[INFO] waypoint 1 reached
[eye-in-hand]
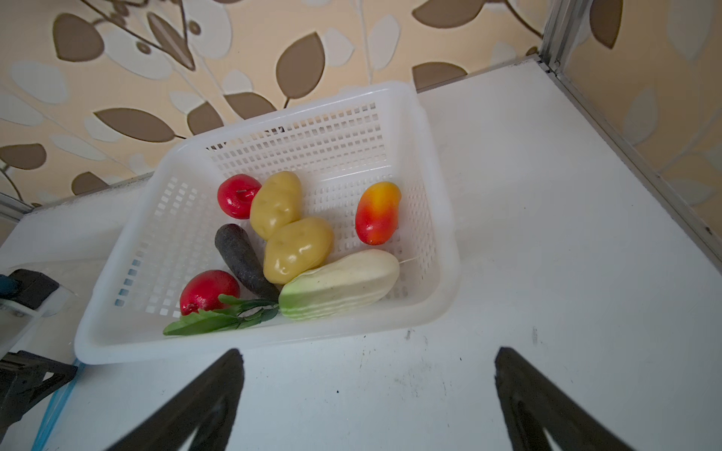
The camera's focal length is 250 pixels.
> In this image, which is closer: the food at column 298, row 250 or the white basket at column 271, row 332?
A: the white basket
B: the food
A
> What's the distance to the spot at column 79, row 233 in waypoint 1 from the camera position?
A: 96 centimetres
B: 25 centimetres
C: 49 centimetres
C
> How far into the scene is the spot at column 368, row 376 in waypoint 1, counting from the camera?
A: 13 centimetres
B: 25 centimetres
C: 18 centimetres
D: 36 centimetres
B
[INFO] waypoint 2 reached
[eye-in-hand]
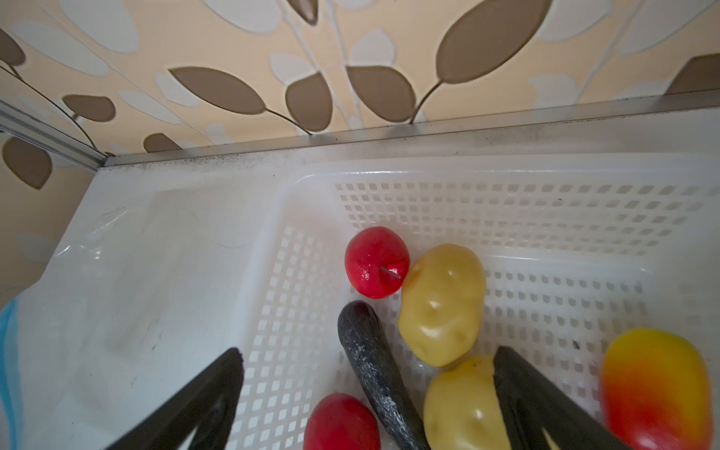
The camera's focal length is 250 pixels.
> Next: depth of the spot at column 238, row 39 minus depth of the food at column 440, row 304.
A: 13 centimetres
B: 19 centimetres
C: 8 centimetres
C
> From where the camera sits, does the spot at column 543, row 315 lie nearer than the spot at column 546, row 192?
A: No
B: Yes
A
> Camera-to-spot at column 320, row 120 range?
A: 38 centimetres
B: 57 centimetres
A
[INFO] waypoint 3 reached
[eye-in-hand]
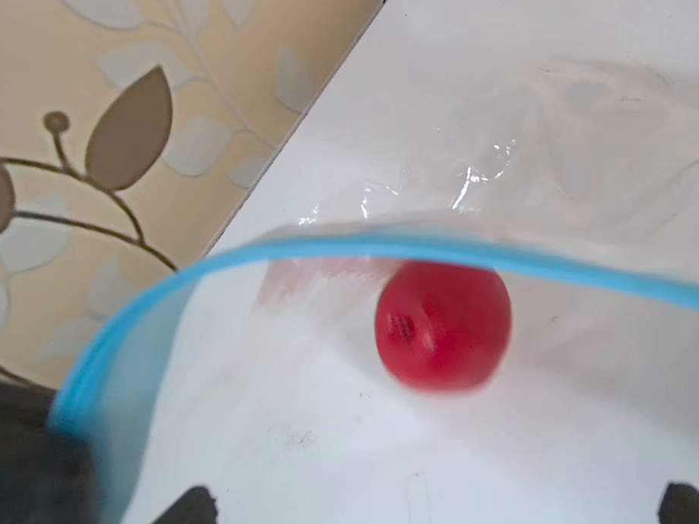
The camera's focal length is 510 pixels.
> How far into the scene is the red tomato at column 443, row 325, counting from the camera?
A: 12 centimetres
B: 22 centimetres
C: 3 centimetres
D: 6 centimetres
B
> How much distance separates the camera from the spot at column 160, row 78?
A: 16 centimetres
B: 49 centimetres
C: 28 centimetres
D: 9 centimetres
B
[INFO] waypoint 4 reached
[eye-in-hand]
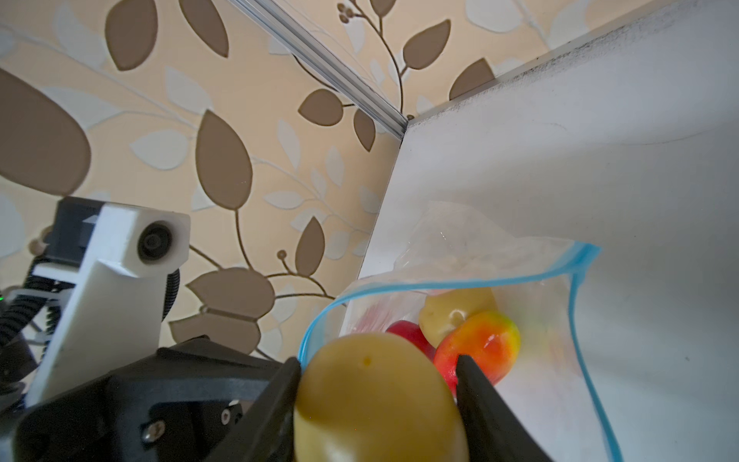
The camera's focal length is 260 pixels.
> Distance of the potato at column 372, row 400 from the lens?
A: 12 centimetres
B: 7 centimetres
B
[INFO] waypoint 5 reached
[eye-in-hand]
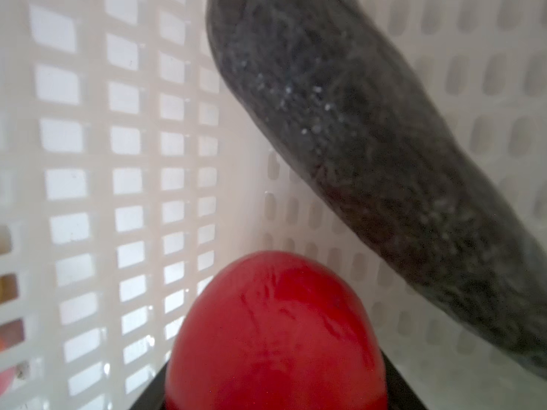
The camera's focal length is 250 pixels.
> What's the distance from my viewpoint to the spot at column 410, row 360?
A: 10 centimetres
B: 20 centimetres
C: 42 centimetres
A
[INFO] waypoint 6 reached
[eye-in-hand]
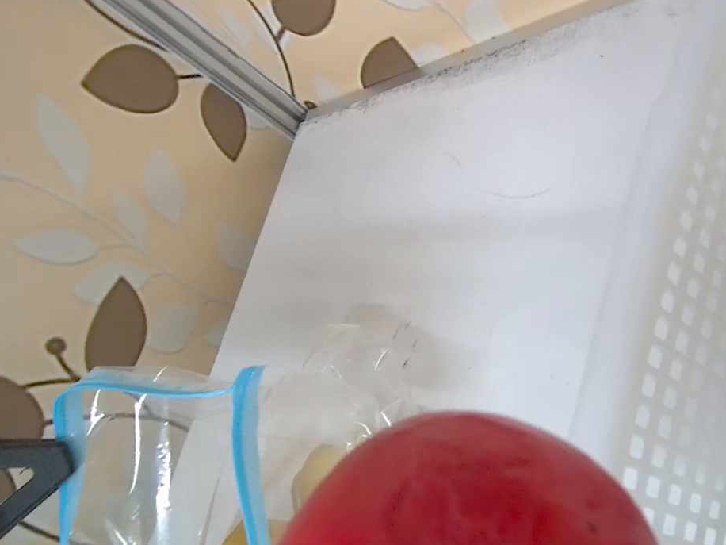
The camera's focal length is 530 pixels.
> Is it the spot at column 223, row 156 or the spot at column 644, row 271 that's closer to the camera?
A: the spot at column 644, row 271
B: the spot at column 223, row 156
A
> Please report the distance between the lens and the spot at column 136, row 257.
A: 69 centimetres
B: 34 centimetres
A
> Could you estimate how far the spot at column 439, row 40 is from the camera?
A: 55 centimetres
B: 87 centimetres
A
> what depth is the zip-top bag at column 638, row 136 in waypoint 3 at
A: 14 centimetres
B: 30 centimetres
B
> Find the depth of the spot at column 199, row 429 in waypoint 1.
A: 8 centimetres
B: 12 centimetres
A
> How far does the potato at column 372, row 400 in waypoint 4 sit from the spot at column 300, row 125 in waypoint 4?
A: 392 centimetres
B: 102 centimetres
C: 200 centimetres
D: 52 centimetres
D
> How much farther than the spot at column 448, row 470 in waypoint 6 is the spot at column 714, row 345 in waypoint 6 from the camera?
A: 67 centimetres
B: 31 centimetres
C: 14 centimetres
C
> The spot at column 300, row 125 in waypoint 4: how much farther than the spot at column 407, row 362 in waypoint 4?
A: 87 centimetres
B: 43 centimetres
B
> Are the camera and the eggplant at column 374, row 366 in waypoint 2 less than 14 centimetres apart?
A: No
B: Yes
A
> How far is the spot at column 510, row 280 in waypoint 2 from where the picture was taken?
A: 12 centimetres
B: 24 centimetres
B
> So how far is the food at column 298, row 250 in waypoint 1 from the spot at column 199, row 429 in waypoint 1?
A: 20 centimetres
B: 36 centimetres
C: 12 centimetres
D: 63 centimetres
A
